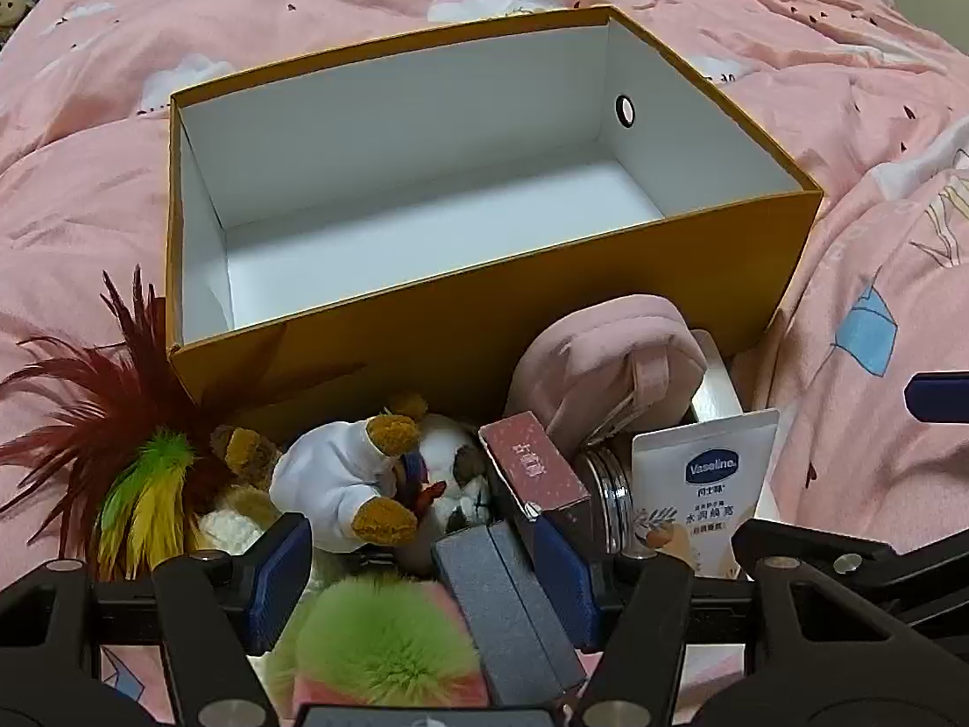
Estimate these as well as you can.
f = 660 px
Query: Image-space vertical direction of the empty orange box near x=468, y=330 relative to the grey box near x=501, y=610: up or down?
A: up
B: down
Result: A
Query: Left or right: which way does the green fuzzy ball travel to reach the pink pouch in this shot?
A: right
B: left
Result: A
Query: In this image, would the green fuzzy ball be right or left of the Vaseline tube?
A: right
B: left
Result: B
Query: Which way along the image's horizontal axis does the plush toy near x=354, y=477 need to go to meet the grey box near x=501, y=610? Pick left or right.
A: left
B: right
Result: B
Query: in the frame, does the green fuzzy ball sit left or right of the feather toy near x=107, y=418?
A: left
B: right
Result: B
